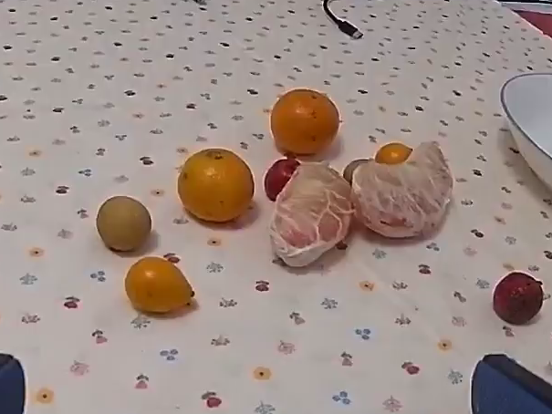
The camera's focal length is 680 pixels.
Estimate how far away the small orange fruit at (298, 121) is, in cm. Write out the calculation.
Real size: about 4.3 cm
Opposite edges: (270, 121), (339, 121)
Size in the image = 339 - 270 = 69 px
Distance = focal length * real size / size in the image = 680 * 4.3 / 69 = 42.4 cm
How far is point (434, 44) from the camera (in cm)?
62.8
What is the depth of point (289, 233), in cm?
32.8
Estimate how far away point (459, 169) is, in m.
0.444
